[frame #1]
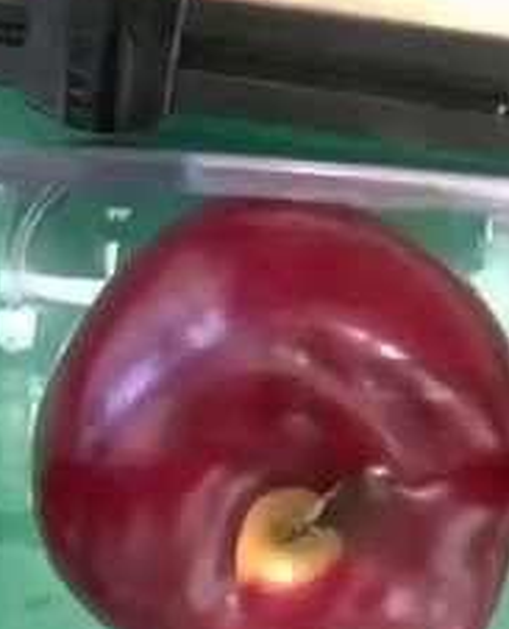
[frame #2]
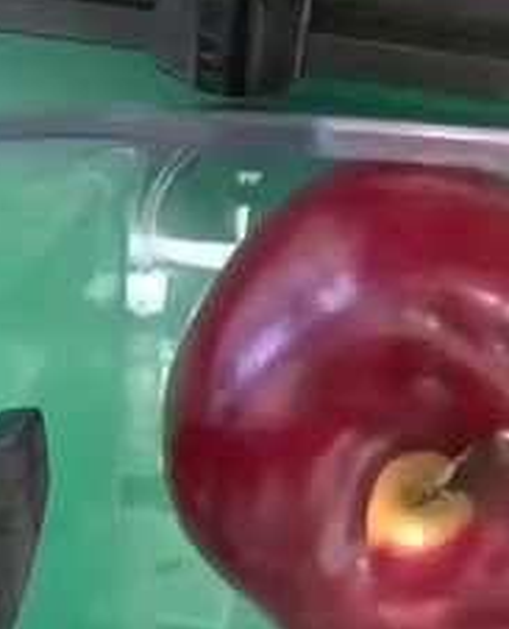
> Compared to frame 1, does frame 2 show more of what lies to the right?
no
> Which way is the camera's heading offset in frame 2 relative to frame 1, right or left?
left
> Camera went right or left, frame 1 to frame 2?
left
